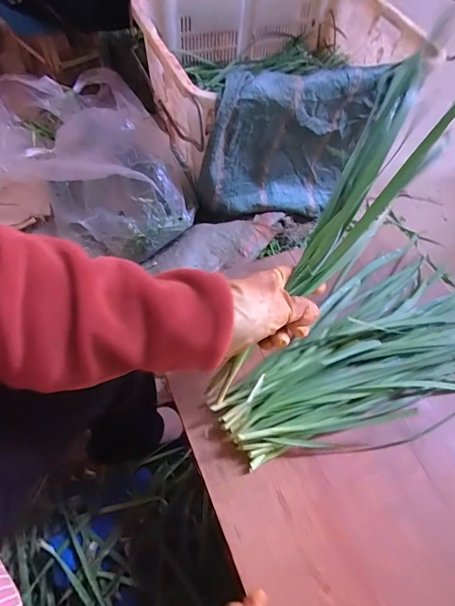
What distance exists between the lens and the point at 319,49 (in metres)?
1.185

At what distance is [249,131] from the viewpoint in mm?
804

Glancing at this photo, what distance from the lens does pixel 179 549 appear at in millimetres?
544

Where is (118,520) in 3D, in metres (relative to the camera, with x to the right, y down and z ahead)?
(-0.158, 0.314, 0.549)

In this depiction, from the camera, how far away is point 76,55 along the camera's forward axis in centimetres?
112.0

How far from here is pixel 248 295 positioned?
305 millimetres

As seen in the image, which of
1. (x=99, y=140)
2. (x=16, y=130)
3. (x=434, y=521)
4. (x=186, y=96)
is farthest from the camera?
(x=16, y=130)

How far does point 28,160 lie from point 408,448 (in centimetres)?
98.5

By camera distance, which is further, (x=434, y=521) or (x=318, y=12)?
(x=318, y=12)

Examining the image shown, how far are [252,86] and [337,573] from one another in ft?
2.556

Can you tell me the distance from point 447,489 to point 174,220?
2.221ft

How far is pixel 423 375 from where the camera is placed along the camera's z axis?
1.522ft

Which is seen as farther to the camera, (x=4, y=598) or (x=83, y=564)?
(x=83, y=564)

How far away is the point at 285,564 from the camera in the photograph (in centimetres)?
36.4

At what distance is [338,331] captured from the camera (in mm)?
464

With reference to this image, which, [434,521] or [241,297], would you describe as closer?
[241,297]

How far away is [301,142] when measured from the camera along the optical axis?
0.891 m

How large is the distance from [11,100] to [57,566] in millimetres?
1147

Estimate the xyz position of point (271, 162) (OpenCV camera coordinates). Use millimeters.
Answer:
(105, -334, 905)

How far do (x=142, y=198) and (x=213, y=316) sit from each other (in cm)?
61.5

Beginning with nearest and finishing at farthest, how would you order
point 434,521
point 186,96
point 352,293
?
1. point 434,521
2. point 352,293
3. point 186,96

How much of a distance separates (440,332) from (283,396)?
24.0 cm

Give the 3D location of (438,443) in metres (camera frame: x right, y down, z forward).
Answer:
(0.242, 0.161, 0.437)
